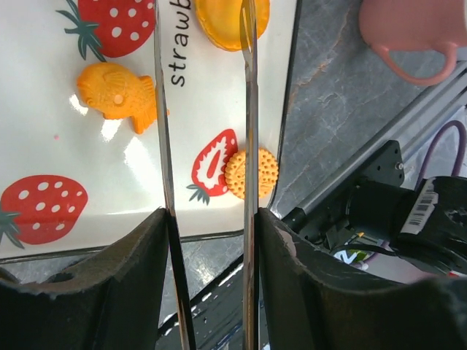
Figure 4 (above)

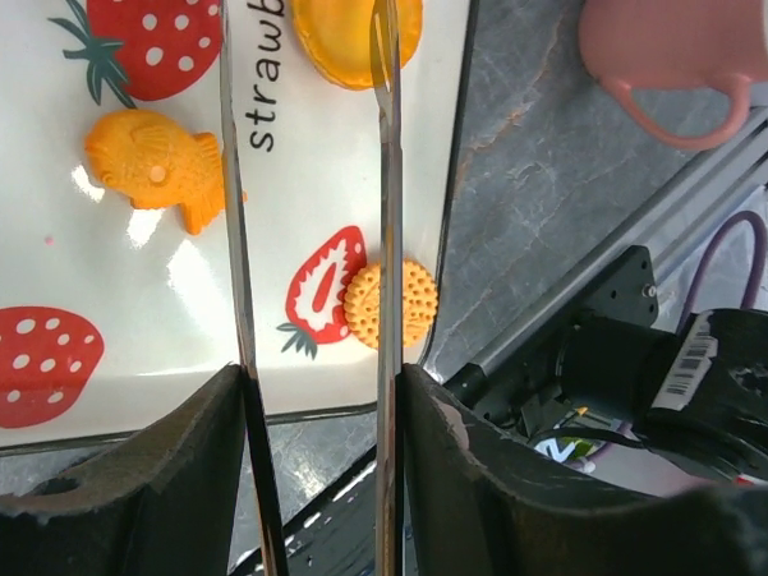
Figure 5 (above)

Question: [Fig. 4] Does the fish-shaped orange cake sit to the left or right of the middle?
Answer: left

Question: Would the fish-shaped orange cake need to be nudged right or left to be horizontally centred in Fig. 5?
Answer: right

